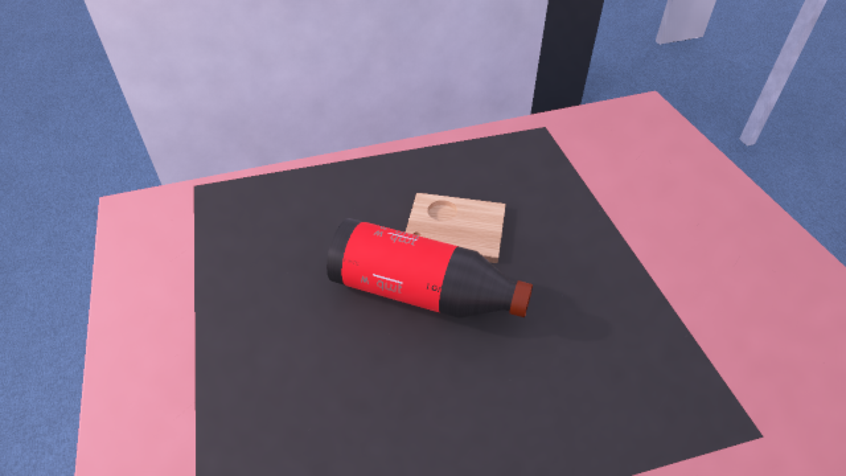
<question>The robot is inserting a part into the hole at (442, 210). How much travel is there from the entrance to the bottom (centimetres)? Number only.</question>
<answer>0.7</answer>
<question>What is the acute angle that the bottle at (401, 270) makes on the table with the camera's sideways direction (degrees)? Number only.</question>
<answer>20</answer>
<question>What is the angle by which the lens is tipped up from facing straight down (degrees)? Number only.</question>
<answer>44</answer>
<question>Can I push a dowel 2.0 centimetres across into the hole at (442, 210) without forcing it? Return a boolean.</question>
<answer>true</answer>
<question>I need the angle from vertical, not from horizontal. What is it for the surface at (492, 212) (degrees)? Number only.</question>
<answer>90</answer>
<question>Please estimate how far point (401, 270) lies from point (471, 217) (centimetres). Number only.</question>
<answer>13.7</answer>
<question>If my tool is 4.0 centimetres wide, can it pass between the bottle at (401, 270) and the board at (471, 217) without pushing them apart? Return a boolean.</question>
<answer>false</answer>
